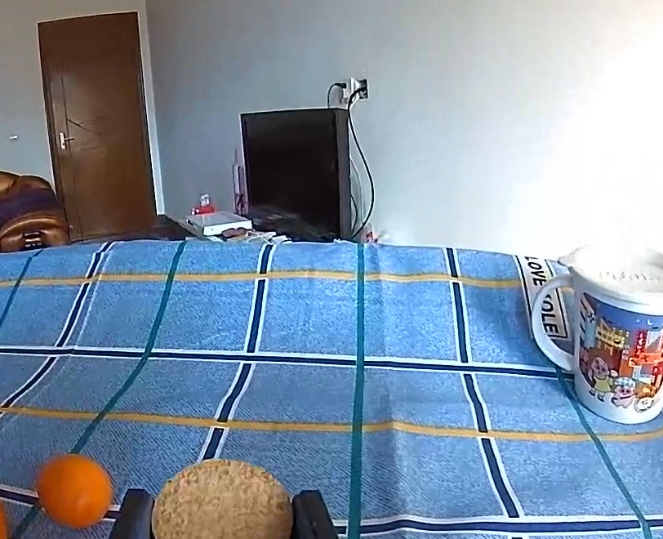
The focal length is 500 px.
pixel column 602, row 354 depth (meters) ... 0.3
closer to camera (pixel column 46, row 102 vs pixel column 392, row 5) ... pixel column 392, row 5
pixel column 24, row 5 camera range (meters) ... 3.3
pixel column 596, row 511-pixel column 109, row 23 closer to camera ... pixel column 596, row 511
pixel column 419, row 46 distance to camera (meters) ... 1.4
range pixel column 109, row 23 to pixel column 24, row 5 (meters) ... 0.8
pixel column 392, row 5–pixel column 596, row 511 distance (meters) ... 1.6
